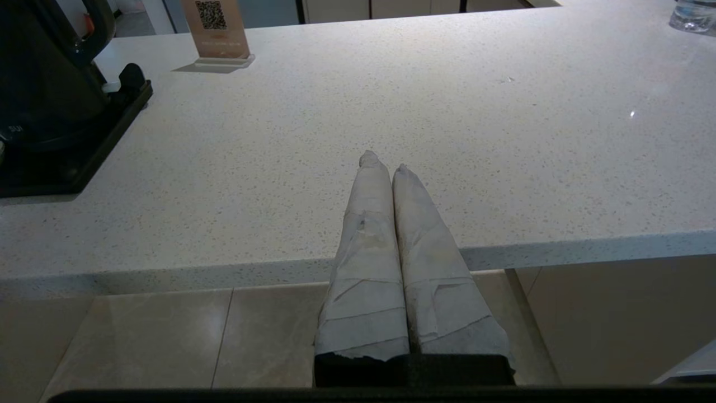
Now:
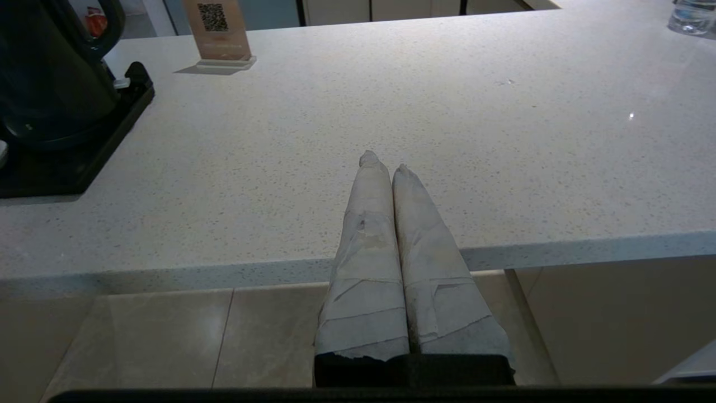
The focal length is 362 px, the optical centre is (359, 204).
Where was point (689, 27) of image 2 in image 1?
[691, 24]
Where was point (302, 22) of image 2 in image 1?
[301, 20]
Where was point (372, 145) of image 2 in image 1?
[371, 144]
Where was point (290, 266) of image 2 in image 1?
[289, 266]
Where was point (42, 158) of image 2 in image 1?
[39, 157]
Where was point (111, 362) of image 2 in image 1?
[110, 361]
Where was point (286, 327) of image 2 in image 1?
[285, 326]
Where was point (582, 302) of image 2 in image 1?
[582, 301]
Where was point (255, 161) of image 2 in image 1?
[253, 160]
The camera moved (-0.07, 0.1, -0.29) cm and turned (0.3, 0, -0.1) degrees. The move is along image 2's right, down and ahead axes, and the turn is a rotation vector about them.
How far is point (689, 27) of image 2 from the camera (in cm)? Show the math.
In image 1: (691, 24)
Lens distortion: small
Without the rotation = (691, 24) rotated by (-0.3, 0, 0.1) degrees = (690, 27)
Shift in x = 690 − 689 = 1 px, too small to triangulate
Depth by eye ≈ 57.6 cm
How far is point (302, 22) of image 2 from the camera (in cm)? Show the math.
In image 1: (301, 20)
Lens distortion: small
Without the rotation = (301, 20) rotated by (-0.3, 0, 0.1) degrees = (301, 22)
Shift in x = 301 − 302 = -1 px, too small to triangulate
Depth by eye ≈ 172.6 cm
